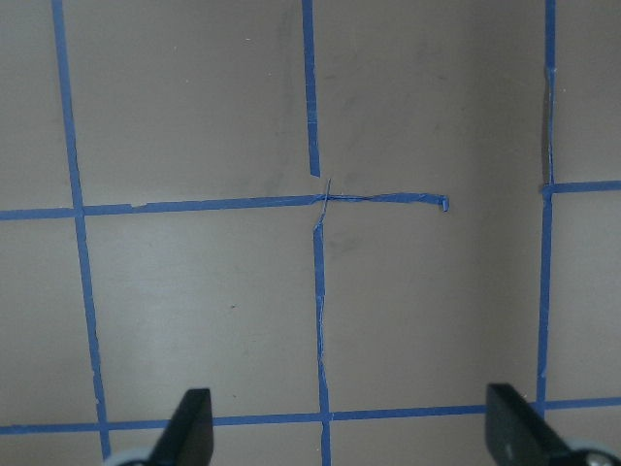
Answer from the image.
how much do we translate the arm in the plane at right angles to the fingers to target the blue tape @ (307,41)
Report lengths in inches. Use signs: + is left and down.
0.8, -8.5
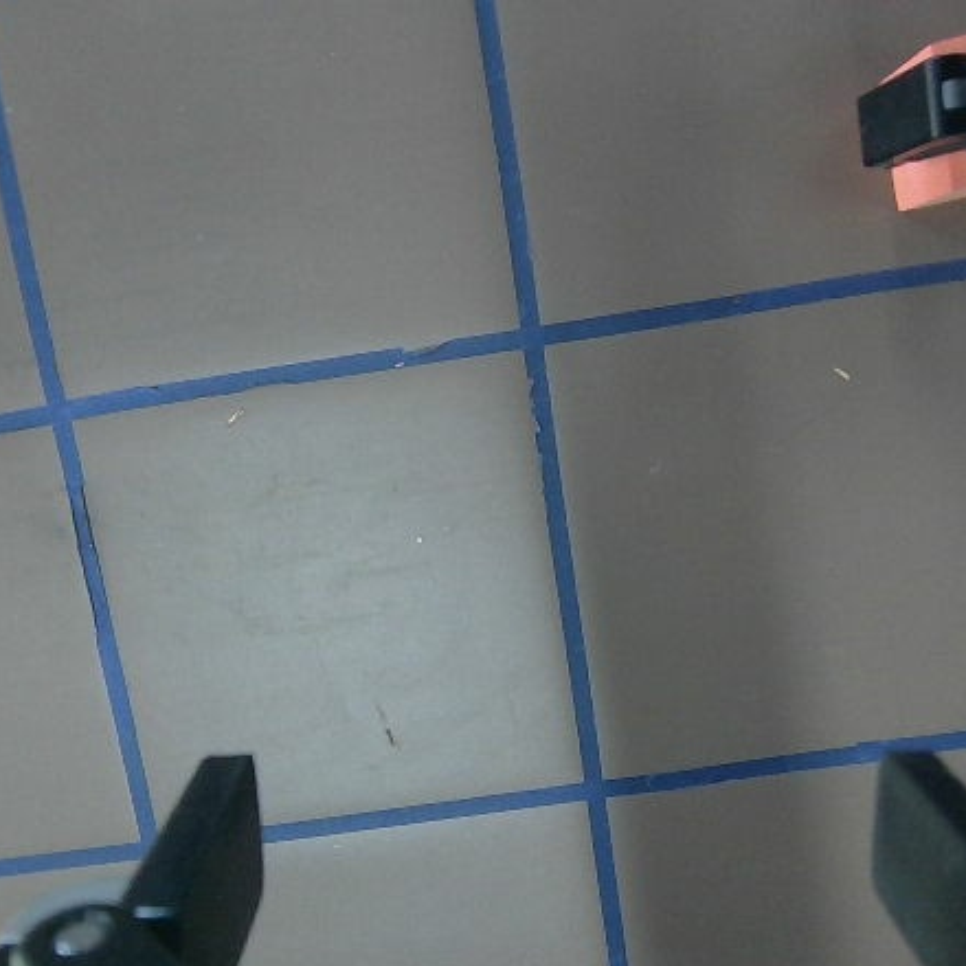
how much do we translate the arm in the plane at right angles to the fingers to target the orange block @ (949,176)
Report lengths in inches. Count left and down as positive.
-6.9, -4.9
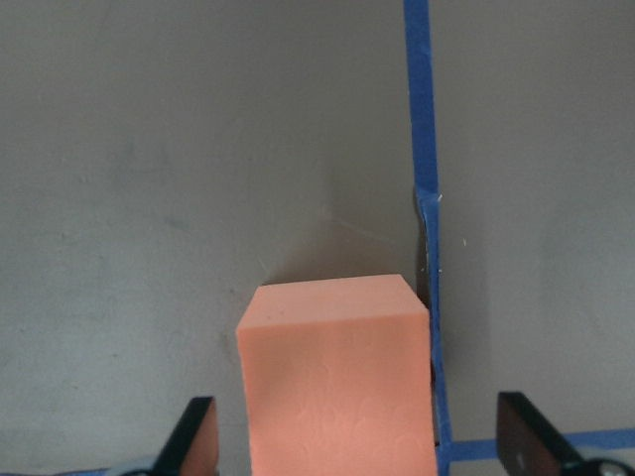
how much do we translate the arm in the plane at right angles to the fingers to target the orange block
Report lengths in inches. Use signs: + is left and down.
0.3, -1.0
